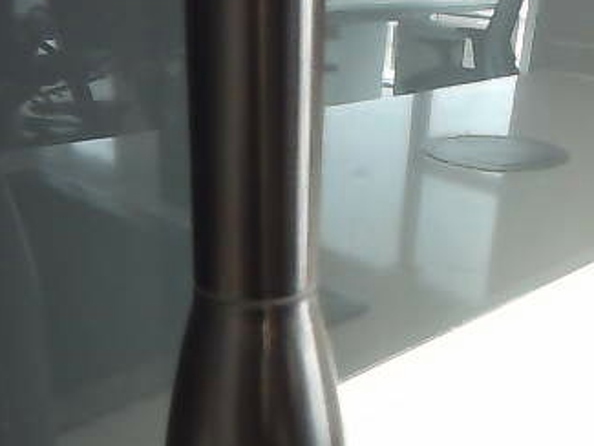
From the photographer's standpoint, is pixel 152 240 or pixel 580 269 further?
pixel 580 269

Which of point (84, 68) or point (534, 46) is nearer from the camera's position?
point (84, 68)

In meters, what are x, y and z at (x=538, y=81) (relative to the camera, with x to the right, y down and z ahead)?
(0.104, -0.061, 0.360)

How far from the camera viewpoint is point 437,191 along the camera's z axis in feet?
1.08

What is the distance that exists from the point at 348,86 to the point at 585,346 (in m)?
0.22

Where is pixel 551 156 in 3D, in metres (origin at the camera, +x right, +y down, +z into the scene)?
(0.118, -0.031, 0.383)

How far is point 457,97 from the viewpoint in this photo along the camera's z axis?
1.059 ft

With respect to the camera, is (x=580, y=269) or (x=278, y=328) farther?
(x=580, y=269)

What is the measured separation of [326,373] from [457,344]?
180 mm

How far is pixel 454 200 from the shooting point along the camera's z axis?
0.34 metres

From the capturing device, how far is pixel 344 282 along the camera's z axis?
30.2 centimetres

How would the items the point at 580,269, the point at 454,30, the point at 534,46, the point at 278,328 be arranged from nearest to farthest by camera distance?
the point at 278,328 < the point at 454,30 < the point at 534,46 < the point at 580,269

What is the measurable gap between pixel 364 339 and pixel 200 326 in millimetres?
159

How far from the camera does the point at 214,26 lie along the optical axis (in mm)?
146

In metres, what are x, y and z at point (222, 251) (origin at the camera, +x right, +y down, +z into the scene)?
(-0.014, 0.005, 0.159)

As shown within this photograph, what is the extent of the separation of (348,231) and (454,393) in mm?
93

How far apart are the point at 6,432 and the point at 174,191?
7.8 centimetres

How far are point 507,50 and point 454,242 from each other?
0.262 feet

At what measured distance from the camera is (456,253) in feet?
1.14

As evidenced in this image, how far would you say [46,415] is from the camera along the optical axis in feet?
0.74

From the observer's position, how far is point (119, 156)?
0.738 feet

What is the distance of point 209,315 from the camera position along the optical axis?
164mm

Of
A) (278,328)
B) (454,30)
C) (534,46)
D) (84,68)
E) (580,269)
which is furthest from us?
(580,269)
